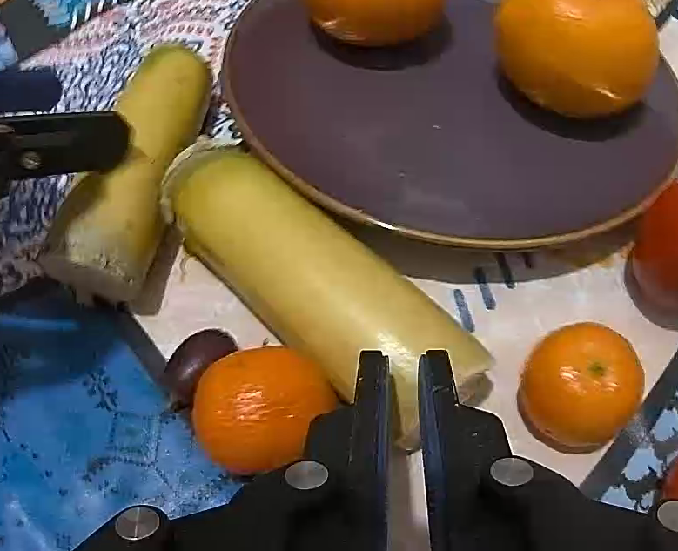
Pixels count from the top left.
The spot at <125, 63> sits 24.5cm from the camera.
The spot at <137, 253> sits 15.9cm from the camera.
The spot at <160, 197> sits 16.9cm from the camera.
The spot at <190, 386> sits 14.9cm from the camera.
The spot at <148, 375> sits 15.8cm from the camera.
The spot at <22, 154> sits 12.6cm from the camera.
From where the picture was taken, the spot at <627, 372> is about 12.5cm away.
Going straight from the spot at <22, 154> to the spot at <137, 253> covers 4.8cm.
